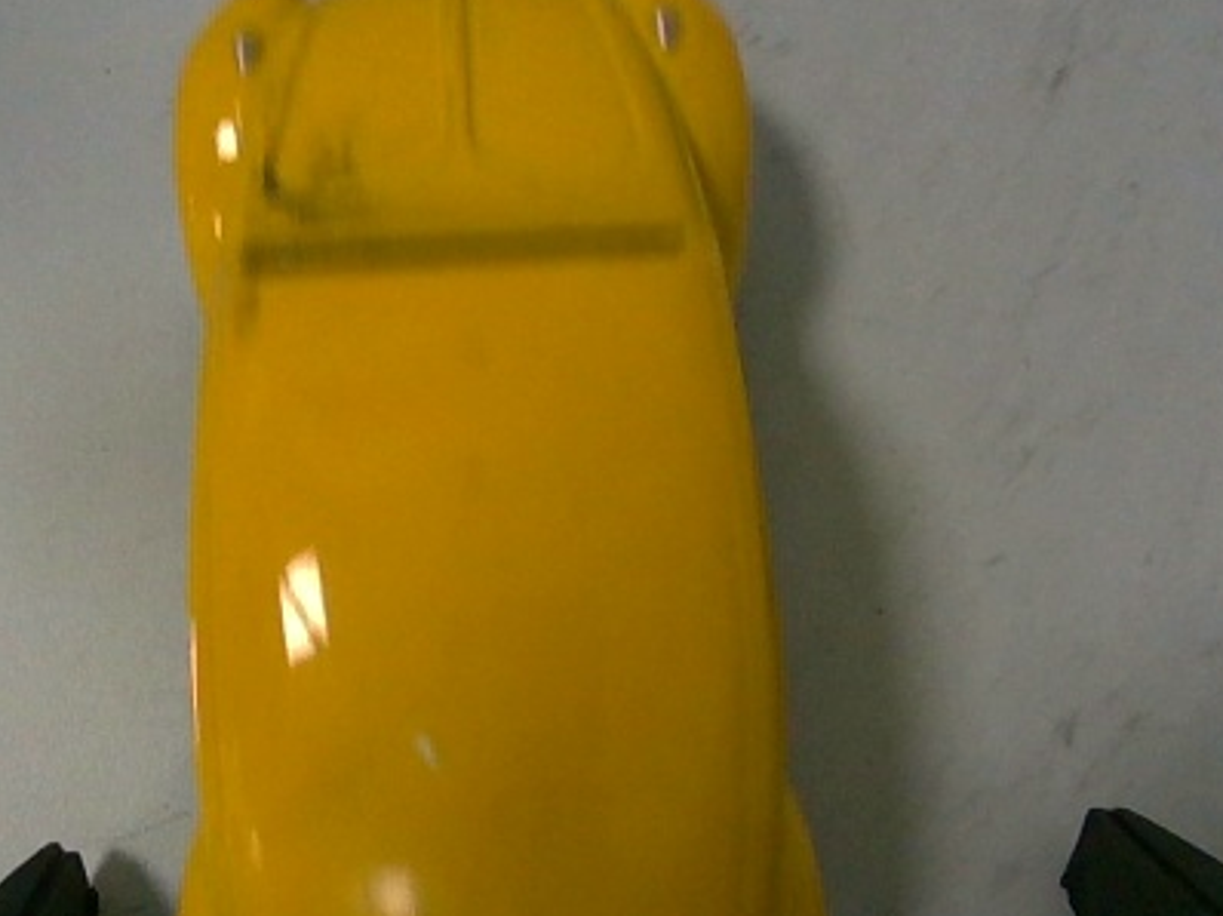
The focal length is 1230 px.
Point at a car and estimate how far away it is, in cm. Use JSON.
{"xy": [490, 665], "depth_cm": 7.3}
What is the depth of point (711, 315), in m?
0.083
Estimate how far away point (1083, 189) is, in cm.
11.8
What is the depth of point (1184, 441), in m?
0.112
